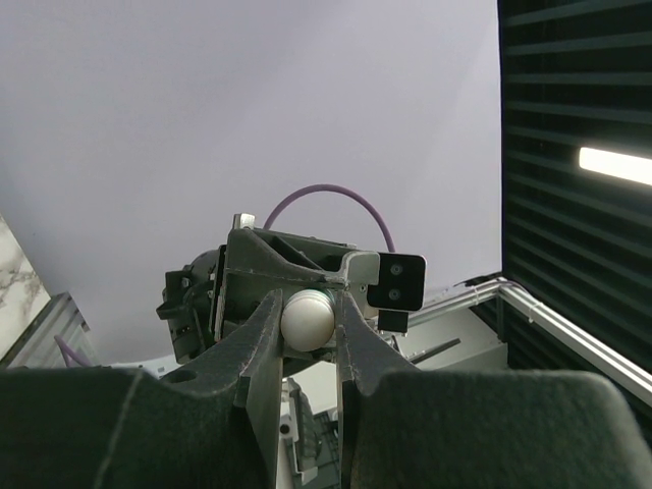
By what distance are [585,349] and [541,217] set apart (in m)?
2.095

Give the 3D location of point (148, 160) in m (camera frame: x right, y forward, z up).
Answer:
(-0.324, 0.709, 0.159)

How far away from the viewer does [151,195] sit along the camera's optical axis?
0.734 meters

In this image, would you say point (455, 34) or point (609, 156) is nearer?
point (455, 34)

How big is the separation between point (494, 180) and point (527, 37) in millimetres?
1851

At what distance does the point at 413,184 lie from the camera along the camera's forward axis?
2.763ft

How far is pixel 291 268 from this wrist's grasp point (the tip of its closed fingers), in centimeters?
2.7

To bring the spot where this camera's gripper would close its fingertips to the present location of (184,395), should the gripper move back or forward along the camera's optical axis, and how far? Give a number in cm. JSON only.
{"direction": "back", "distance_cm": 10.7}

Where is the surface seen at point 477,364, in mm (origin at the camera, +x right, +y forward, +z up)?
(1260, 3390, -979)

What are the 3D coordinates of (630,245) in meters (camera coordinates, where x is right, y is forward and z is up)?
(1.548, 2.032, 0.022)

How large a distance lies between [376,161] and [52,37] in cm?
57.7

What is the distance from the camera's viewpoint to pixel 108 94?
2.152ft

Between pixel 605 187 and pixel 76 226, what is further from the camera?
pixel 605 187

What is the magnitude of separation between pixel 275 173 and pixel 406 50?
33.4 centimetres

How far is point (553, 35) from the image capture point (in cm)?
206.3

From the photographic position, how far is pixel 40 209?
0.699 meters

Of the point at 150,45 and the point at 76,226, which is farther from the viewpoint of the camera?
the point at 76,226

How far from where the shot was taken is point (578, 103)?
2.062 meters

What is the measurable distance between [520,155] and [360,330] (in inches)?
109.20

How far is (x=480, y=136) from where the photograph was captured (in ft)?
2.729

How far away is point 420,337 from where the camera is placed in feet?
11.764

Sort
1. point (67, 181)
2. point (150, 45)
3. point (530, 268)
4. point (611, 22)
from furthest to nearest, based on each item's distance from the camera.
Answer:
point (530, 268) > point (611, 22) > point (67, 181) > point (150, 45)

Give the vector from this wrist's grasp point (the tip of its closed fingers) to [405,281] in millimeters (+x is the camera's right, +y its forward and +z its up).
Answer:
(62, 142, -5)

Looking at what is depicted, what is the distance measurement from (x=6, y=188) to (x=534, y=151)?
2588mm

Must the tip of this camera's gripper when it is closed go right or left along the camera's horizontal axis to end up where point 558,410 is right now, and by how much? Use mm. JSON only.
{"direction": "right", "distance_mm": 25}

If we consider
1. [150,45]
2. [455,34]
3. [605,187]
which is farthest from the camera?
[605,187]

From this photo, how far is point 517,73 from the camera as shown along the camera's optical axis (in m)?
2.371
